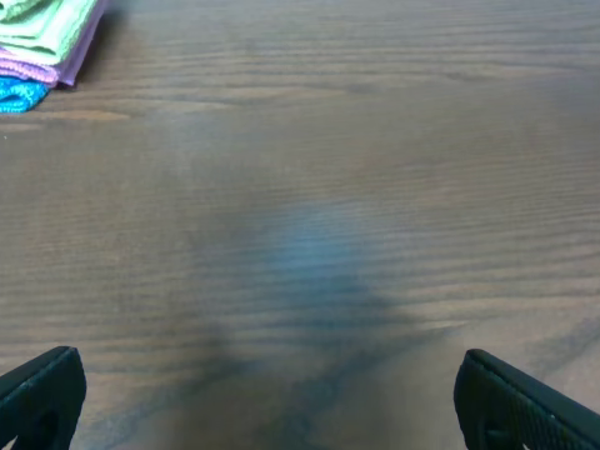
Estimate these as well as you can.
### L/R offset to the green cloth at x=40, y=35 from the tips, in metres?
0.146 metres to the left

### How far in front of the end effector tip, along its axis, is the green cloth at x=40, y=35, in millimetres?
216 millimetres

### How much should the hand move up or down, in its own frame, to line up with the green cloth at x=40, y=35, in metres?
0.069 metres up

